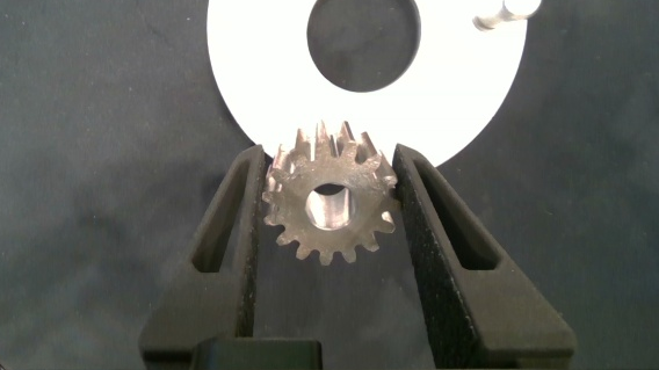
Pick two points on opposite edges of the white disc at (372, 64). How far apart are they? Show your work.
Physical size ≈ 13.5 cm
Edges: (212, 64), (518, 64)
Apparent size = 518 - 212 = 306 px
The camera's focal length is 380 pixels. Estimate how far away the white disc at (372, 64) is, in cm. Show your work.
Depth = focal length * physical size / apparent size = 380 * 13.5 / 306 = 16.8 cm
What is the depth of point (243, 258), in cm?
7.8
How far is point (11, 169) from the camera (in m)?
0.194
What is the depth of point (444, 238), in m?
0.083
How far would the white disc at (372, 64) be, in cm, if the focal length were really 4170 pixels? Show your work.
Depth = focal length * physical size / apparent size = 4170 * 13.5 / 306 = 184.0 cm
